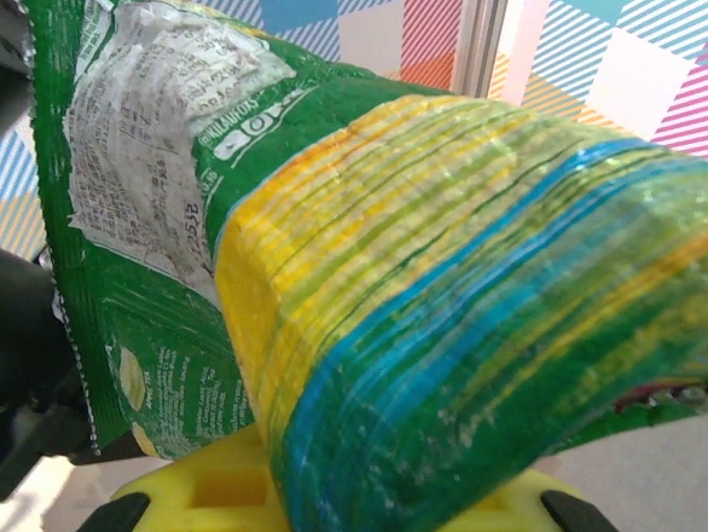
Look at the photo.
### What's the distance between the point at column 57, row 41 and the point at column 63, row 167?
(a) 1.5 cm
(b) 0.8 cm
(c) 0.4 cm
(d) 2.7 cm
d

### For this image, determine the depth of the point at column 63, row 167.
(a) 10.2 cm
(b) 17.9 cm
a

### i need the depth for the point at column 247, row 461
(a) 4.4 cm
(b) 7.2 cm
b

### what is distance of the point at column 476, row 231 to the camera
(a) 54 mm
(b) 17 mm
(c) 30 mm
a

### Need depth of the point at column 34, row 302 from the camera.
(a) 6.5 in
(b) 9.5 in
a

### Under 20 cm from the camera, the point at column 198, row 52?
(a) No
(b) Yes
b

